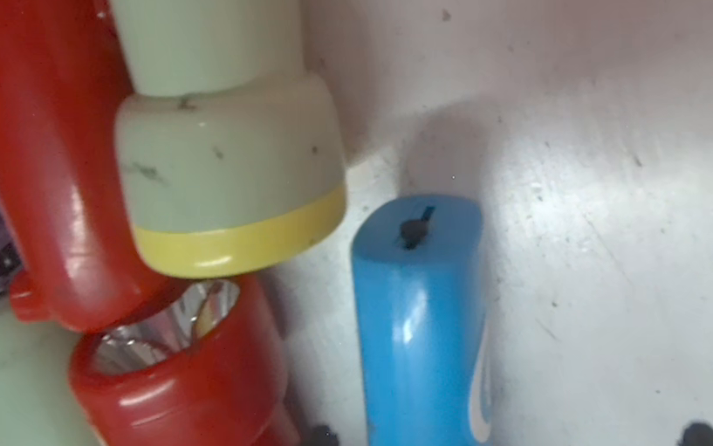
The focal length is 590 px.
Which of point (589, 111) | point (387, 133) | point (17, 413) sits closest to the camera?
point (589, 111)

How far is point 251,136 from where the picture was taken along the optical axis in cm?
12.3

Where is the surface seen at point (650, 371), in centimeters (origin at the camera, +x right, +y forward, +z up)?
(8.3, 15.8, -4.0)

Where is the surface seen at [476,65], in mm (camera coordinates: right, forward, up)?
(29, 137, 36)

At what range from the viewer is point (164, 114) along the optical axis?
125mm

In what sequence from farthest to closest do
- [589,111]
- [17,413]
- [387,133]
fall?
[17,413] → [387,133] → [589,111]

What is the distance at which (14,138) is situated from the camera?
0.144 meters

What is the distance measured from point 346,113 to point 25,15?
67 millimetres

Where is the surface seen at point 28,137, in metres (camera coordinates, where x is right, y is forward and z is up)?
(-0.065, 0.143, 0.018)

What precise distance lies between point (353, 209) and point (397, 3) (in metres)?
0.055

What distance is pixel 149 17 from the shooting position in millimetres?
120

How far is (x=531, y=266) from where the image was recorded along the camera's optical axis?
15.6 cm

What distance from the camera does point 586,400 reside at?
169mm

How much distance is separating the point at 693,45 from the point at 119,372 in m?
0.152

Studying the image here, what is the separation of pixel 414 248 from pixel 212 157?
0.045 meters

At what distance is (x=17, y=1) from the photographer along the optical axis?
131 mm

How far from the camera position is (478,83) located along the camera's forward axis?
0.139 meters

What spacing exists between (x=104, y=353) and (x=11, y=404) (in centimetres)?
3.7

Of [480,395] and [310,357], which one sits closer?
[480,395]

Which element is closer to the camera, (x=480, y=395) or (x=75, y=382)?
(x=480, y=395)

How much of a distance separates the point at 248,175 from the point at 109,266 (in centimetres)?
4.7

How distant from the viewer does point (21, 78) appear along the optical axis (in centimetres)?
13.8
